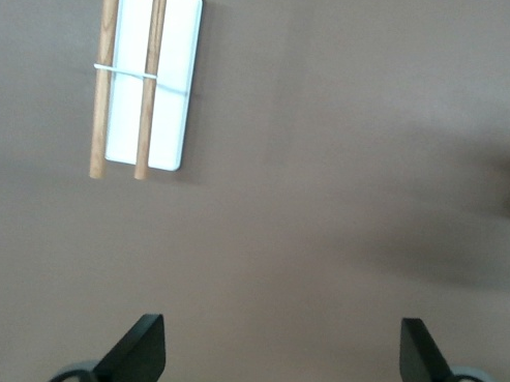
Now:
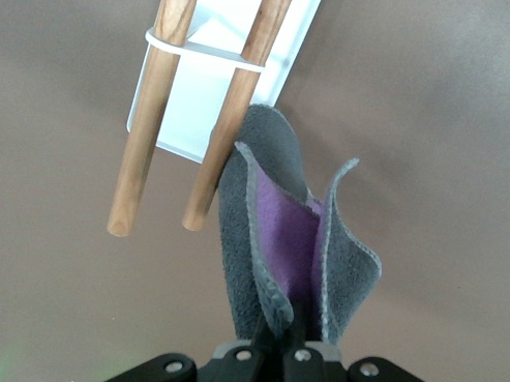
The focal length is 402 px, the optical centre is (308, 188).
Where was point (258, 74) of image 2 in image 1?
[154, 79]
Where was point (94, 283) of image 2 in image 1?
[97, 283]
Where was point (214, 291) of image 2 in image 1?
[182, 269]
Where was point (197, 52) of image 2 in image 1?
[118, 69]
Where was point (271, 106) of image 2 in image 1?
[184, 120]
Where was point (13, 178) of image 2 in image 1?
[37, 210]
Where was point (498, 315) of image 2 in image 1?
[395, 238]
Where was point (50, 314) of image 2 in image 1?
[67, 321]
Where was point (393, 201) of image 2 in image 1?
[281, 165]
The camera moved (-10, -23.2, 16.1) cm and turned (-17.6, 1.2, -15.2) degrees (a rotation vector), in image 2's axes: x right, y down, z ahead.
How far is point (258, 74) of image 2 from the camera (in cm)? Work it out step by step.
Match in image 1: (154, 79)
Lens distortion: small
With the camera's turn undone = (154, 79) rotated by (17.6, -1.2, 15.2) degrees = (176, -119)
Shift in y = -119 - 74 = -193 px
Pixels from centre = -119 - 188 = -307 px
Depth = (focal length * move down - pixels from centre * move ahead) / shift = (402 * (-23.2) - (-307) * 16.1) / (-193) = (-9326.4 - (-4942.7)) / (-193) = -4383.7 / (-193) = 22.7 cm
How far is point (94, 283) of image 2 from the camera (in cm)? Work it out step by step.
Match in image 1: (97, 283)
Lens distortion: small
With the camera's turn undone = (97, 283) rotated by (17.6, -1.2, 15.2) degrees = (86, 100)
Shift in y = 100 - 283 = -183 px
Pixels from centre = 100 - 188 = -88 px
Depth = (focal length * move down - pixels from centre * move ahead) / shift = (402 * (-23.2) - (-88) * 16.1) / (-183) = (-9326.4 - (-1416.8)) / (-183) = -7909.6 / (-183) = 43.2 cm
